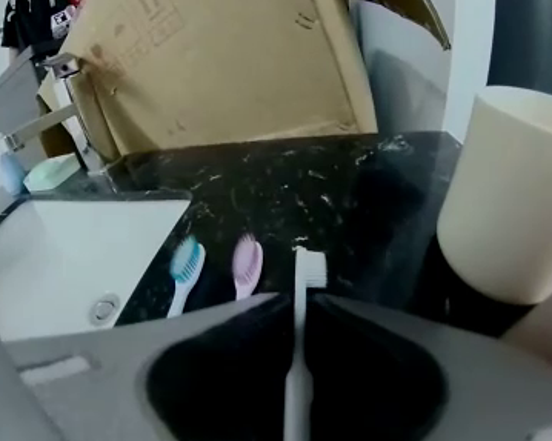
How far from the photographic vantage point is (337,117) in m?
0.253

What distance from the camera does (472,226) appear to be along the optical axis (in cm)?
8.8

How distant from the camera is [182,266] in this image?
141 millimetres

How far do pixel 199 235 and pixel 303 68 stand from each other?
19.3 cm

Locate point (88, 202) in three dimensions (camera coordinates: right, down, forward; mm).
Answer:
(-261, -17, 282)

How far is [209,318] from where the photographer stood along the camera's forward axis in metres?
0.086

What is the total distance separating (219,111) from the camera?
0.885ft

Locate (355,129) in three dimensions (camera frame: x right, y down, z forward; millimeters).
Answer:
(99, -112, 263)

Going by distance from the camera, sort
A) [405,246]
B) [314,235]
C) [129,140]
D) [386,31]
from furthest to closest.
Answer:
[386,31] → [129,140] → [314,235] → [405,246]

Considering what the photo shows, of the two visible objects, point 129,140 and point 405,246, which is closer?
point 405,246

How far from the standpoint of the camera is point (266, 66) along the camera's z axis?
0.213 metres

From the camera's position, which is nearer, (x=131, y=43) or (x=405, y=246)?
(x=405, y=246)

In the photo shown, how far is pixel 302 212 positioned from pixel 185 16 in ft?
0.755

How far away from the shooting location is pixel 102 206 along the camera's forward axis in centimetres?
26.6

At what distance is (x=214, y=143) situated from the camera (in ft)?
1.031

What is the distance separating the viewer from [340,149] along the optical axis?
240 mm

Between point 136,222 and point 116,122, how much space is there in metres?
0.211

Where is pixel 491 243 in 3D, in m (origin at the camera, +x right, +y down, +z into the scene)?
(0.094, 0.014, 0.079)

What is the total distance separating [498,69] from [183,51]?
72.8 centimetres

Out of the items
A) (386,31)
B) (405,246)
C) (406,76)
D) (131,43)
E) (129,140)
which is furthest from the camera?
(386,31)

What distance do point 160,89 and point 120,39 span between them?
0.271 feet

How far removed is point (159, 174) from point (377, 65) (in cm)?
111.9
